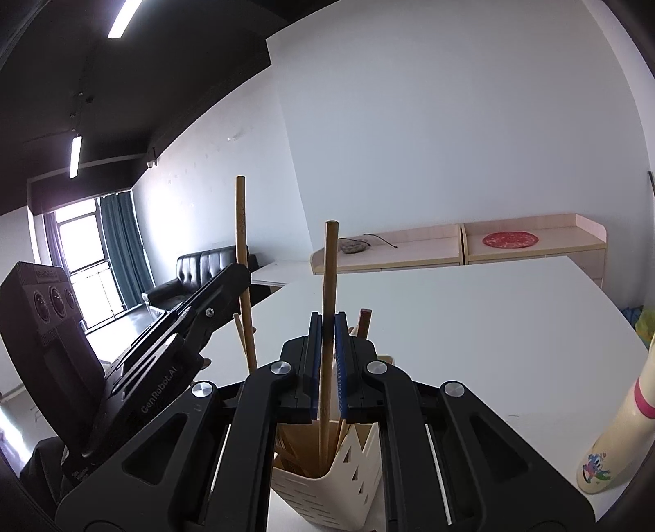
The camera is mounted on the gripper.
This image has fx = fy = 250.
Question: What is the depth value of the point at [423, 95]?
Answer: about 115.9 cm

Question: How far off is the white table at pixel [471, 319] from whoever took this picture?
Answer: about 51.2 cm

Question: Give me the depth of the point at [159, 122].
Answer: about 277.4 cm

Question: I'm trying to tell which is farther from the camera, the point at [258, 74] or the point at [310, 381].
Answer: the point at [258, 74]

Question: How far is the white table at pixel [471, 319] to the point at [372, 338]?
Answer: about 24.3 cm

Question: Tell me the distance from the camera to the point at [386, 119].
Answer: about 132.4 cm

